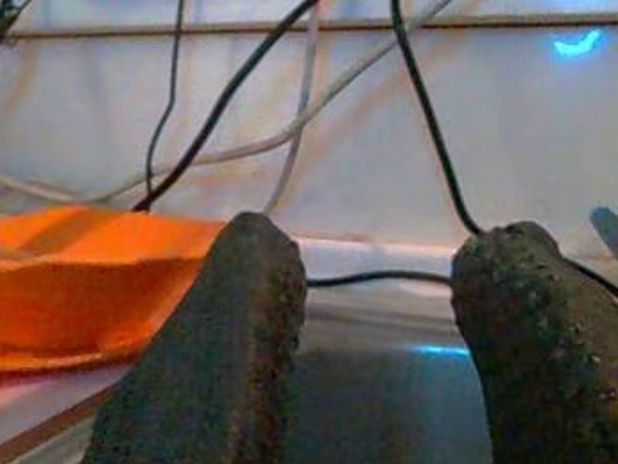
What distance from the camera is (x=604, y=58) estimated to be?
1.527 feet

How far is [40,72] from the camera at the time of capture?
2.093 feet

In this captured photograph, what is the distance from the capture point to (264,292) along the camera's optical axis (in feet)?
0.275

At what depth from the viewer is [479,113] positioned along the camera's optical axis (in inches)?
19.70

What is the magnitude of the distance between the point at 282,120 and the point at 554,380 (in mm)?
482

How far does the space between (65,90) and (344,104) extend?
0.849 ft

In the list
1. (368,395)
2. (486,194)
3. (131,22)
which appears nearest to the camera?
(368,395)

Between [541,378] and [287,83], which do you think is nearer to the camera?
[541,378]

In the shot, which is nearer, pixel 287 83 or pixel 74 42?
pixel 287 83

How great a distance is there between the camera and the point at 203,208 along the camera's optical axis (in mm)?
590

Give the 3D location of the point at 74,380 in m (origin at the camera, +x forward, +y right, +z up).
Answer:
(0.371, -0.118, -0.074)

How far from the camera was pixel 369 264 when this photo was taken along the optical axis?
1.781 ft

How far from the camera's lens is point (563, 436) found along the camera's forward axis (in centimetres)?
7.0

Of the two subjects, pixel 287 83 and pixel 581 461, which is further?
pixel 287 83

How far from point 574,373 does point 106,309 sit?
0.339m

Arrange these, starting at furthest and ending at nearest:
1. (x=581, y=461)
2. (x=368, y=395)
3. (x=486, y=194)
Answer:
(x=486, y=194) → (x=368, y=395) → (x=581, y=461)

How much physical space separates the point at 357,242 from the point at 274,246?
45.8 centimetres

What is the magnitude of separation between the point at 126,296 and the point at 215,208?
210 millimetres

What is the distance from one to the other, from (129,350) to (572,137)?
314 millimetres

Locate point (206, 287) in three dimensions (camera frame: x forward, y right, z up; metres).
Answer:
(0.084, -0.012, -0.006)

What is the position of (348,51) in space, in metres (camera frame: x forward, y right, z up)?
(0.516, 0.029, 0.131)

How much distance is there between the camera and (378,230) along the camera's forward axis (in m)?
0.545

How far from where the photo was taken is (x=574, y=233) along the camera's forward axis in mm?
487
